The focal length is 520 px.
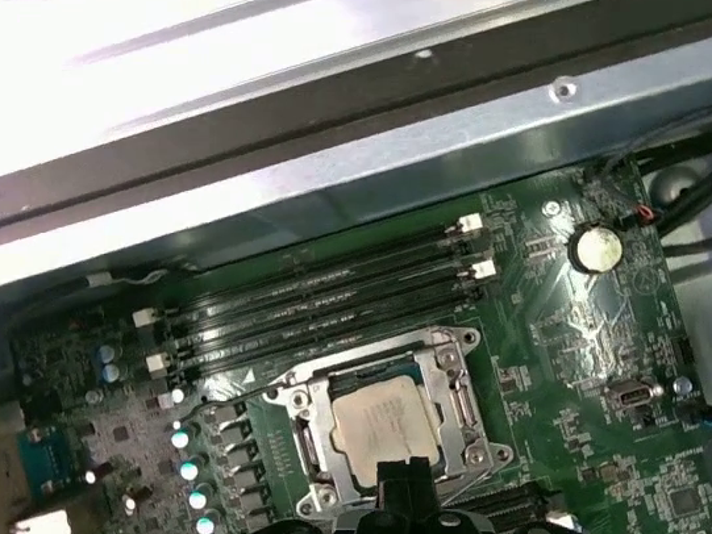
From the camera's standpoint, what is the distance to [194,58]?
0.272m

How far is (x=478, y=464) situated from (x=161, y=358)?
147 millimetres

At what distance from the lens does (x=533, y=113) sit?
89 millimetres

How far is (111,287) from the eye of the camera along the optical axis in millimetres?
223

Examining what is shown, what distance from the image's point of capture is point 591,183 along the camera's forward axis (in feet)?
0.771

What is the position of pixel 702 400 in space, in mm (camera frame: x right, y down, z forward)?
(158, 61, 230)

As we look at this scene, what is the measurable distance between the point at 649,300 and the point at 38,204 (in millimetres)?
237

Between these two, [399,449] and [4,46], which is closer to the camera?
[399,449]

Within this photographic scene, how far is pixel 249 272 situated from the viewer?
0.794ft

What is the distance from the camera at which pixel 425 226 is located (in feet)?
0.777

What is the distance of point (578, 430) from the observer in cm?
23.3

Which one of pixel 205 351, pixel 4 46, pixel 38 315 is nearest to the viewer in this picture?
pixel 38 315

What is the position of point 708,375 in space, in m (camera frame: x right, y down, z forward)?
(0.171, 0.053, 0.244)

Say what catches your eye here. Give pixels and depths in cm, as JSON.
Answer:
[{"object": "cpu cover", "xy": [453, 383], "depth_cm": 23.1}]

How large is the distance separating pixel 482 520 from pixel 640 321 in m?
0.160

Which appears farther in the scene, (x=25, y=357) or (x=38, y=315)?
(x=25, y=357)

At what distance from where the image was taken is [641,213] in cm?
21.7

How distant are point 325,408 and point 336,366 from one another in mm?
19
